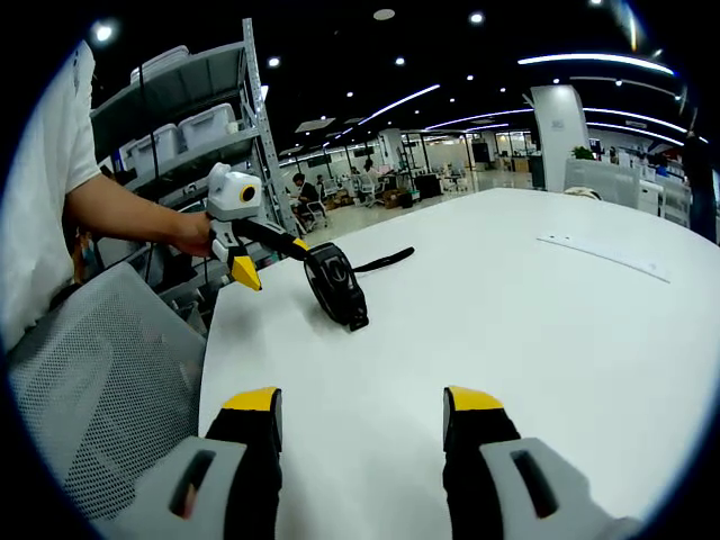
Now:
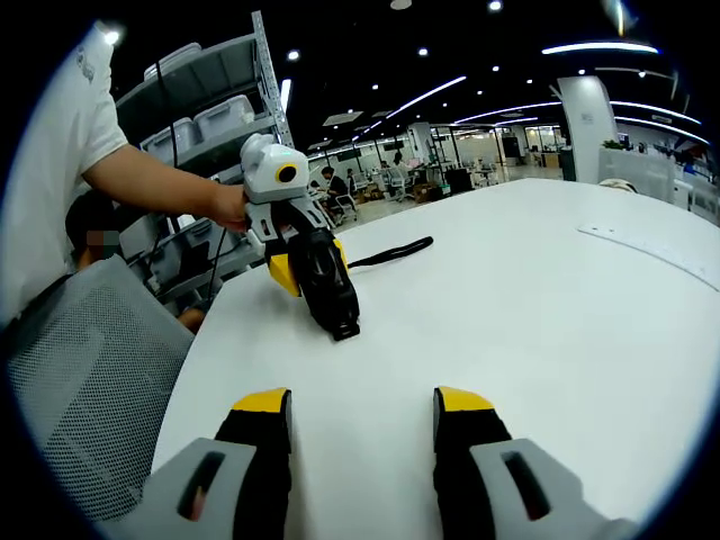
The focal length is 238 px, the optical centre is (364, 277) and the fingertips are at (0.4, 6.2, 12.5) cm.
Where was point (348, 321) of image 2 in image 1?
[360, 315]
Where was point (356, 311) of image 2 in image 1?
[364, 307]
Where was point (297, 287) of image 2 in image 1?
[316, 291]
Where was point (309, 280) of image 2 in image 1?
[329, 285]
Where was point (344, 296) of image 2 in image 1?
[355, 296]
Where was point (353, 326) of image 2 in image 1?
[364, 319]
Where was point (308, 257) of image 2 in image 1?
[328, 266]
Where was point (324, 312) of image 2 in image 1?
[339, 310]
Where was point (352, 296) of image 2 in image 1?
[361, 296]
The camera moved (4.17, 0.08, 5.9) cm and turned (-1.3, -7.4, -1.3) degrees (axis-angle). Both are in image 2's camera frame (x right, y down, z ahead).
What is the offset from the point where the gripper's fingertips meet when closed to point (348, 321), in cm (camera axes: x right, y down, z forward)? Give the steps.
In image 1: (360, 315)
Lens distortion: small
With the camera's turn undone = (360, 315) rotated by (1.3, 7.4, 1.3) degrees = (390, 310)
Disparity in x = 390 - 348 = 42 px
Pixels from centre = 390 - 364 = 26 px
Depth = (focal length * move right - pixels from centre * move ahead) / disparity = (238 * 4.17 - 26 * 5.9) / 42 = (992.46 - 153.4) / 42 = 839.06 / 42 = 20.0 cm
Right of the camera = (x - centre x) * depth / focal length = (348 - 364) * 20.0 / 238 = -1.3 cm
Down from the camera = (y - centre y) * depth / focal length = (321 - 277) * 20.0 / 238 = 3.7 cm
Offset = (right, down, depth) - fingertips = (-1.3, 3.7, 20.0) - (0.4, 6.2, 12.5) = (-1.7, -2.5, 7.5) cm
Between the fingers? no
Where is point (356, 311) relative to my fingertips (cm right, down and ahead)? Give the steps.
In image 1: (364, 307)
Lens distortion: small
With the camera's turn undone = (364, 307) rotated by (1.3, 7.4, 1.3) degrees = (394, 302)
Disparity in x = 394 - 356 = 38 px
Pixels from centre = 394 - 364 = 30 px
Depth = (focal length * move right - pixels from centre * move ahead) / disparity = (238 * 4.17 - 30 * 5.9) / 38 = (992.46 - 177) / 38 = 815.46 / 38 = 21.5 cm
Right of the camera = (x - centre x) * depth / focal length = (356 - 364) * 21.5 / 238 = -0.7 cm
Down from the camera = (y - centre y) * depth / focal length = (311 - 277) * 21.5 / 238 = 3.1 cm
Offset = (right, down, depth) - fingertips = (-0.7, 3.1, 21.5) - (0.4, 6.2, 12.5) = (-1.1, -3.1, 9.0) cm
Between the fingers? no
